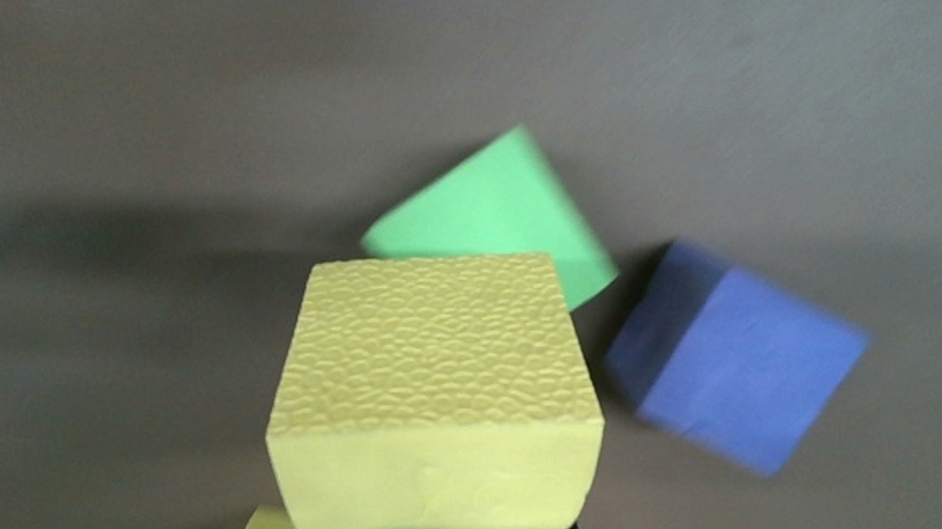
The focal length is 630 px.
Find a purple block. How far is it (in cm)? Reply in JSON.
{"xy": [728, 362], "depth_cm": 21.5}
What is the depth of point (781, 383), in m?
0.217
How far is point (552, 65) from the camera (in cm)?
24.9
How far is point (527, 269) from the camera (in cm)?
15.1
